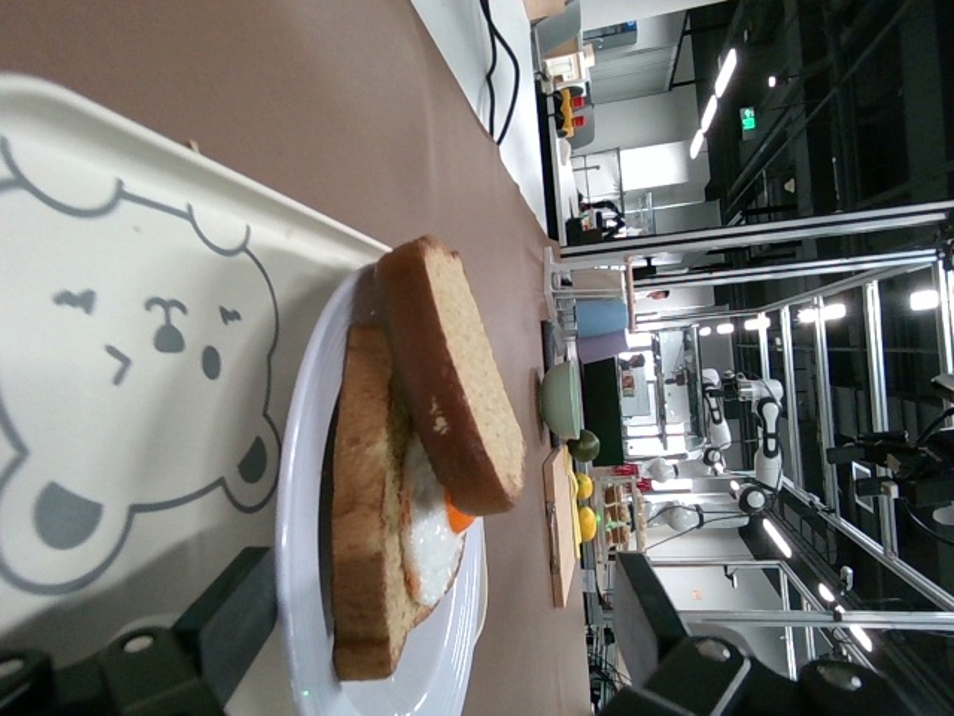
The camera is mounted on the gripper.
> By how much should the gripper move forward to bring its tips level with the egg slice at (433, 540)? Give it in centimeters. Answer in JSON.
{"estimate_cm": 6.2}
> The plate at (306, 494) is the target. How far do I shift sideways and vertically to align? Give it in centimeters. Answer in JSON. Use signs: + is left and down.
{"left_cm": 4.0, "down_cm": -2.5}
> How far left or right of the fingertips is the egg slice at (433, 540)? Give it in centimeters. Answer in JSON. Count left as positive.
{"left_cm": 0.9}
